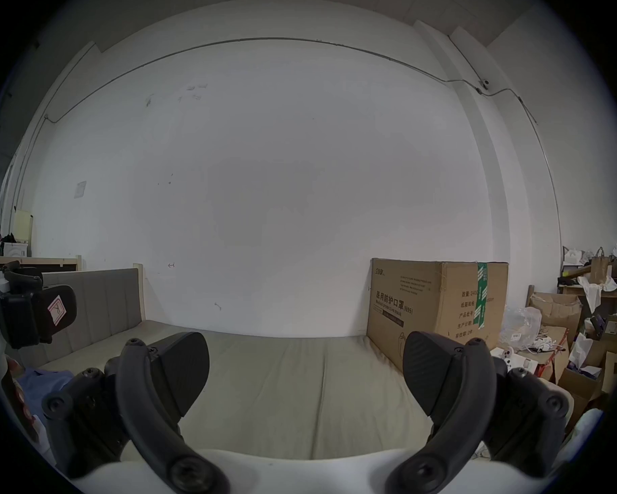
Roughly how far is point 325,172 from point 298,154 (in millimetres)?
214

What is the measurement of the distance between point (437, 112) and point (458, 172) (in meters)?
0.65

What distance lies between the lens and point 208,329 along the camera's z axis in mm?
1014

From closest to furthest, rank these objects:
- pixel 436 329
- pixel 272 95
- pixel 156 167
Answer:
pixel 436 329 → pixel 156 167 → pixel 272 95

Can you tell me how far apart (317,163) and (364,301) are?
925mm

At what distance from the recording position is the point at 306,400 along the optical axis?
0.51 meters

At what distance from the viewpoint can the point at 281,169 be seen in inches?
43.96

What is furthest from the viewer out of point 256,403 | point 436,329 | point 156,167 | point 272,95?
point 272,95

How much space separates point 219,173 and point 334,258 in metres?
0.90

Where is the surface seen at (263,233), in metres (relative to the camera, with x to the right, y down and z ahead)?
(-0.261, -0.077, 1.091)

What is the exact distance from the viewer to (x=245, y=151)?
109.3 cm

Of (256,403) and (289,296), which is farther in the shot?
(289,296)

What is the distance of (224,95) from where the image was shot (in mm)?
1087

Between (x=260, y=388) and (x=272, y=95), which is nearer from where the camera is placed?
(x=260, y=388)

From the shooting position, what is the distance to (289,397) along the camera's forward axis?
0.52 meters

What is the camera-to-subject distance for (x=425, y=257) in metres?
1.20

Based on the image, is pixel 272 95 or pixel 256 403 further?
pixel 272 95

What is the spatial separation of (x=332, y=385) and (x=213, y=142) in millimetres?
1507

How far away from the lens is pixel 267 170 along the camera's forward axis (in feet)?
3.63

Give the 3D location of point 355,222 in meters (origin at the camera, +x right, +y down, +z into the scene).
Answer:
(0.290, -0.154, 1.155)

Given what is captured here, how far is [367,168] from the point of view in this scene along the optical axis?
1174 millimetres

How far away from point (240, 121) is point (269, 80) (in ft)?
1.60

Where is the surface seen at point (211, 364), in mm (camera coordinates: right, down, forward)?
(-417, 505, 655)
